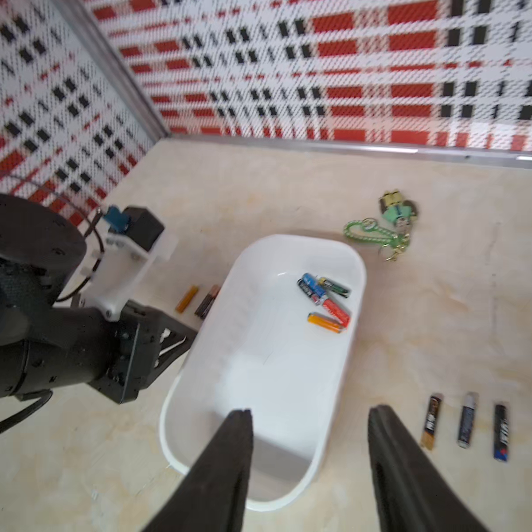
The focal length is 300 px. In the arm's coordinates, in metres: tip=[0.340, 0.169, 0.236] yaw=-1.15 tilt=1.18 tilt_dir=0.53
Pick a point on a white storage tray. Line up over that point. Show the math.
White storage tray: at (264, 362)
Where the gripper would land: (373, 497)
Offset right in the image ≈ -0.112 m
Offset up in the image ≈ 0.122 m
Image right, in the arm's axes = (cos(yaw), sin(yaw)) = (cos(-1.15), sin(-1.15)) = (0.408, -0.913)
Image up, in the arm's axes = (-sin(yaw), cos(yaw)) = (0.913, 0.408)
Move = offset right × image right + offset up × image up = -0.112 × (0.408, -0.913) + 0.122 × (0.913, 0.408) = (0.066, 0.152) m
Target = tip + move = (0.340, 0.169) + (0.066, 0.152) = (0.406, 0.321) m
Distance to move = √(0.066² + 0.152²) = 0.166 m
Lined up before the move (within 0.02 m)? 0.166 ≥ 0.02, so no
